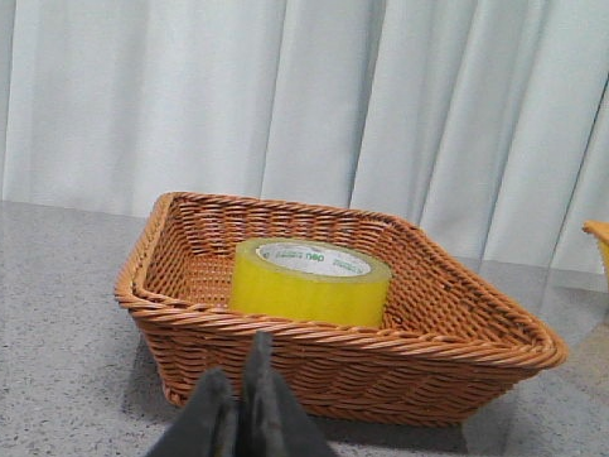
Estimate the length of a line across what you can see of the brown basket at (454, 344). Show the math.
Physical size ≈ 24.0 cm
Edges: (115, 292), (552, 330)
Apparent size = √((552 - 115)² + (330 - 292)²) = 439 px
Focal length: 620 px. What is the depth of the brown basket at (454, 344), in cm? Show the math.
Distance from the camera = focal length × physical size / apparent size = 620 × 24.0 / 439 = 33.9 cm
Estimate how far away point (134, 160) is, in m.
0.77
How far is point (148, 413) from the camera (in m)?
0.33
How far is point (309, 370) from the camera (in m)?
0.32
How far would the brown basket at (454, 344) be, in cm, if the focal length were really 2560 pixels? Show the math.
Distance from the camera = focal length × physical size / apparent size = 2560 × 24.0 / 439 = 140.0 cm
